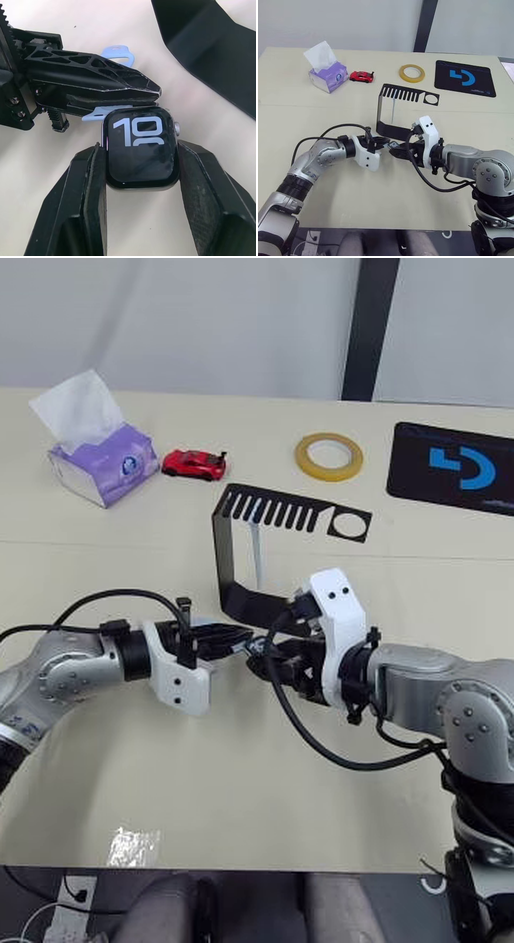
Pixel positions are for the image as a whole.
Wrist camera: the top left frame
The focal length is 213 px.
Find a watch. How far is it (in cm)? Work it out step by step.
Pixel: (142, 147)
Endpoints: (138, 107), (143, 188)
Span in pixels = sqrt((143 - 138)**2 + (188 - 107)**2) = 81 px
Actual span ~ 3.9 cm
Depth = focal length * actual span / span in pixels = 213 * 3.9 / 81 = 10.3 cm
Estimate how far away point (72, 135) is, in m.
0.19
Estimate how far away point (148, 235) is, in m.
0.13
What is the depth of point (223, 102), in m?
0.15
